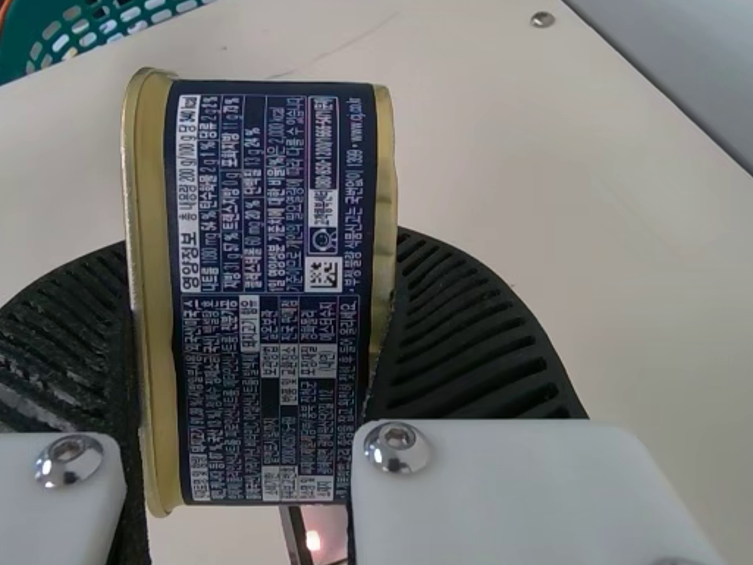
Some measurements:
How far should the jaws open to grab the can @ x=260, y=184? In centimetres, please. My estimate is 4.5 centimetres.
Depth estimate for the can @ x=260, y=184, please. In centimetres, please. 9.6 centimetres, roughly.
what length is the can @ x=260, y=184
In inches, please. I'd put the can @ x=260, y=184 at 3.0 inches.
